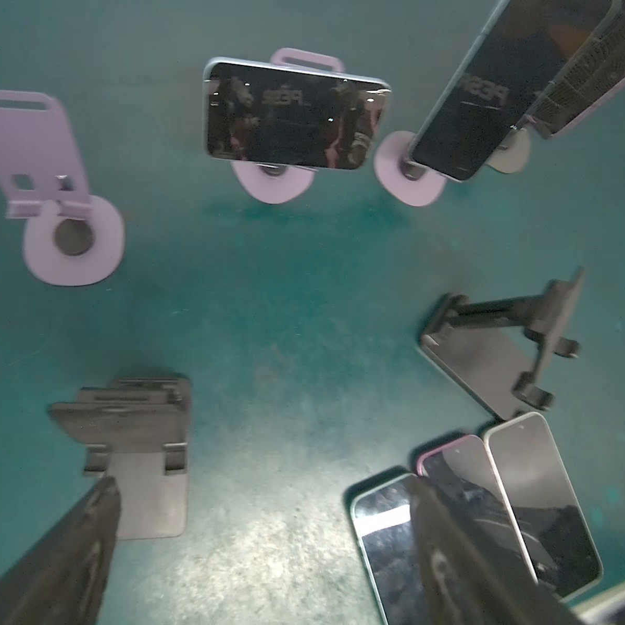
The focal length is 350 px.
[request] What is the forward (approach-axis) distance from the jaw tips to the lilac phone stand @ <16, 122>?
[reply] 181 mm
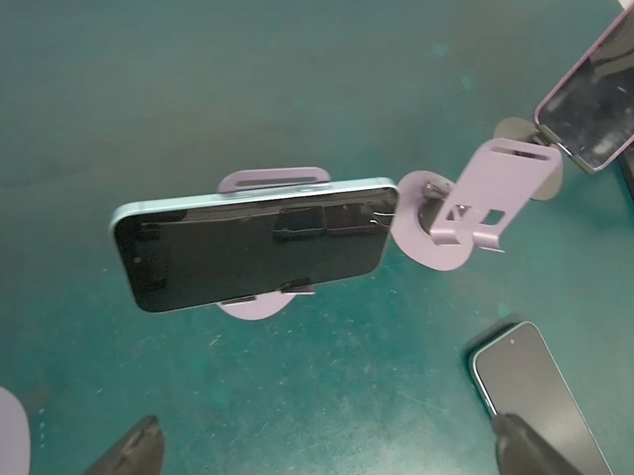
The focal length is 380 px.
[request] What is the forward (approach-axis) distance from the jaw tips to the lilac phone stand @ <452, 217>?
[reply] 185 mm
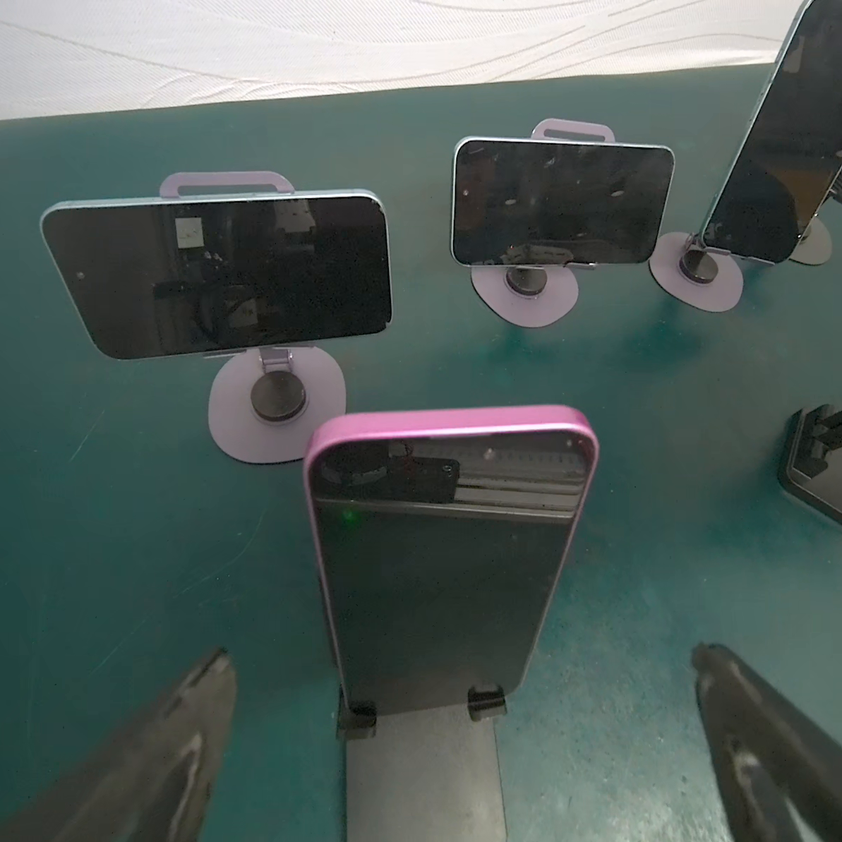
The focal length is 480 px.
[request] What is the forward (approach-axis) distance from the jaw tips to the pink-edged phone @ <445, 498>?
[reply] 35 mm
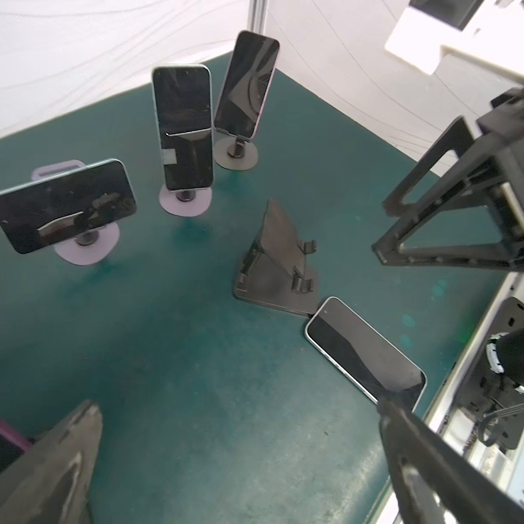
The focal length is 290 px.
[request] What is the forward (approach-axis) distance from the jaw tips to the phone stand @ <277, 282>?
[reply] 288 mm
